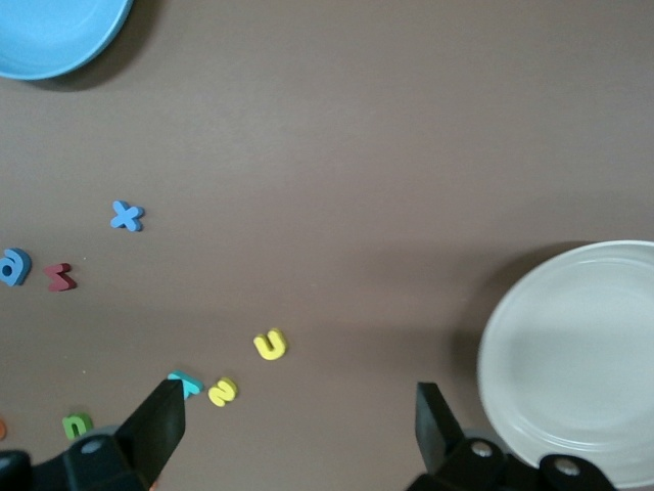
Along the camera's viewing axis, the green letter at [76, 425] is 0.39m out.
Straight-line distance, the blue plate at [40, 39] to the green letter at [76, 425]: 0.36m.
